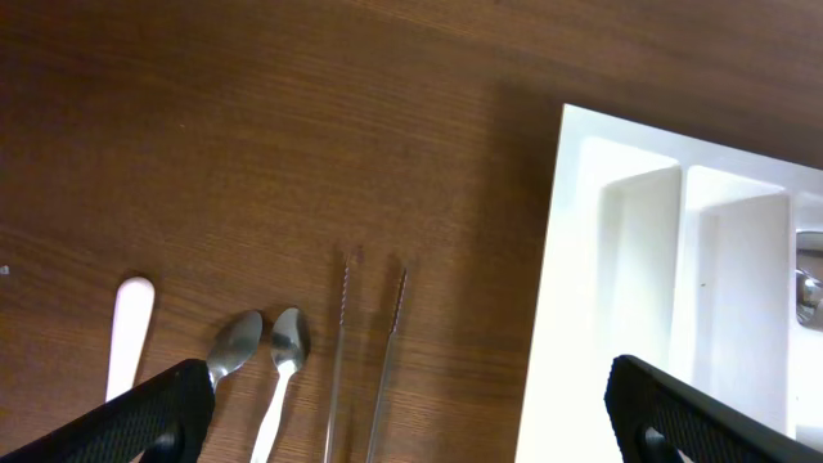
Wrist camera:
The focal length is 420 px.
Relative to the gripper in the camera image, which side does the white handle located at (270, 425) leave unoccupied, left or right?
Right.
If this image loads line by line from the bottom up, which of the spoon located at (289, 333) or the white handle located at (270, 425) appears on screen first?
The white handle.
